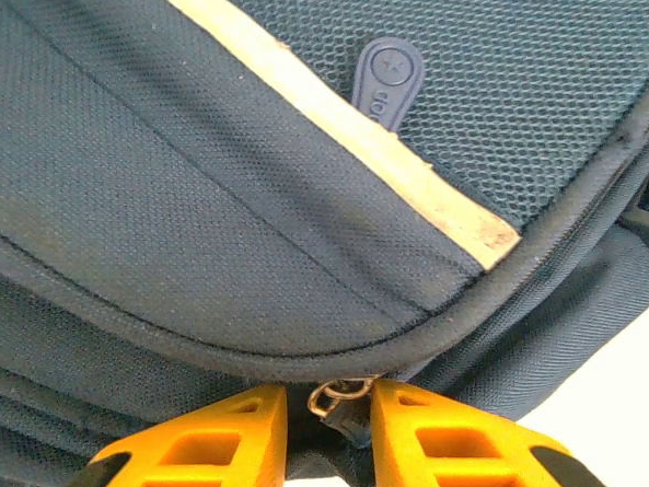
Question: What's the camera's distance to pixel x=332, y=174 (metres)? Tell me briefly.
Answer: Pixel x=332, y=174 sits 0.067 m from the camera.

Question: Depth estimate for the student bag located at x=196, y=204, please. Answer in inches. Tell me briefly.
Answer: The z-distance from the camera to the student bag located at x=196, y=204 is 2.7 in.

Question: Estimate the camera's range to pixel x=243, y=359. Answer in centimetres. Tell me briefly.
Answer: The z-distance from the camera to pixel x=243, y=359 is 7.0 cm.

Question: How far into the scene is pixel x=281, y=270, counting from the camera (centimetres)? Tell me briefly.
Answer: Seen from the camera, pixel x=281, y=270 lies at a depth of 7.1 cm.

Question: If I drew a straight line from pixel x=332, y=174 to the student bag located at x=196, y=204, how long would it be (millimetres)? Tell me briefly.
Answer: Pixel x=332, y=174 and the student bag located at x=196, y=204 sit about 22 mm from each other.

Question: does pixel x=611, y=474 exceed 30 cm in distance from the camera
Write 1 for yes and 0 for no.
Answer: 0

